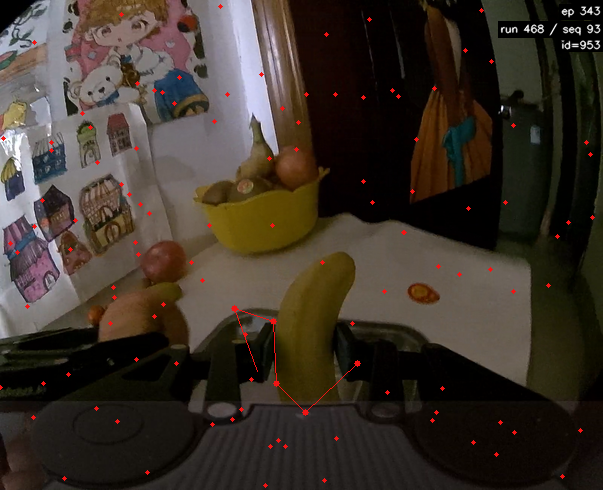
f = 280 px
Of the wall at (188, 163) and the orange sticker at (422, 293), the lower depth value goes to the orange sticker.
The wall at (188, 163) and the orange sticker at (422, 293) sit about 42.2 centimeters from each other.
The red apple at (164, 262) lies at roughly 37.6 centimeters from the camera.
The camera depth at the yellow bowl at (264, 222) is 37.1 centimeters.
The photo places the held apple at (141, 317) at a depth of 15.2 centimeters.
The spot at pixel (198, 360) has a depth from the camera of 8.9 centimeters.
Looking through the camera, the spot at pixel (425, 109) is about 66.2 centimeters away.
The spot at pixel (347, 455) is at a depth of 4.2 centimeters.
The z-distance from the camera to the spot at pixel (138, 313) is 15.3 centimeters.
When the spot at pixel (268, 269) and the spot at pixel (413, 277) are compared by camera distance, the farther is the spot at pixel (268, 269).
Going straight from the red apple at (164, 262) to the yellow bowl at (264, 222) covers 16.2 centimeters.
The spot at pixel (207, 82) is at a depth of 42.1 centimeters.
